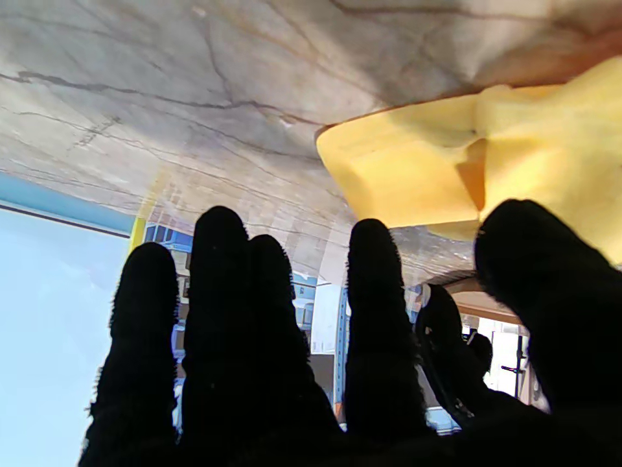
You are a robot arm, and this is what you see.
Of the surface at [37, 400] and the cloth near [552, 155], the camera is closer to the cloth near [552, 155].
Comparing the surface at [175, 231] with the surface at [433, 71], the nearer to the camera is the surface at [433, 71].
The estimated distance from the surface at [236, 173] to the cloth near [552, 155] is 0.137 m.
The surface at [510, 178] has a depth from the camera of 0.111 m.
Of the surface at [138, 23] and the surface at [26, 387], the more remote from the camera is the surface at [26, 387].
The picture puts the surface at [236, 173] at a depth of 0.186 m.
